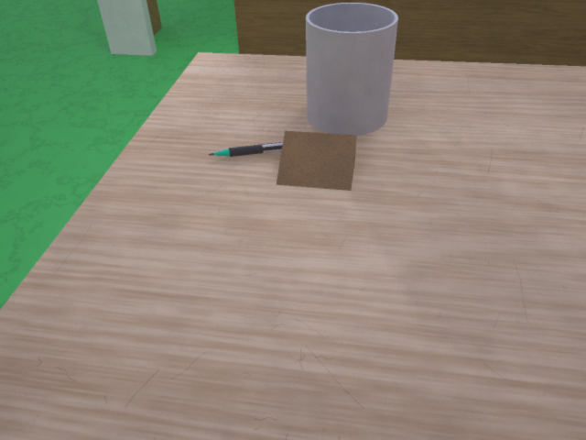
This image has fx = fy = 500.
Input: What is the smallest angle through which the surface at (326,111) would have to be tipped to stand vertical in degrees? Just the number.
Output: 0
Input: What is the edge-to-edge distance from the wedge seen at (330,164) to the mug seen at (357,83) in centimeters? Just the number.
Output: 4.6
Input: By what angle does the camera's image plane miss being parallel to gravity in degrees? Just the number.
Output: 40
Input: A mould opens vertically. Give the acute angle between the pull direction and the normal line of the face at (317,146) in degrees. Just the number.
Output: 29
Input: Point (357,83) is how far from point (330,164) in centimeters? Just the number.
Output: 9.2
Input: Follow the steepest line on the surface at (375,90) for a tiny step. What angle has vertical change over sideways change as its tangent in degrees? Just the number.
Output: 90
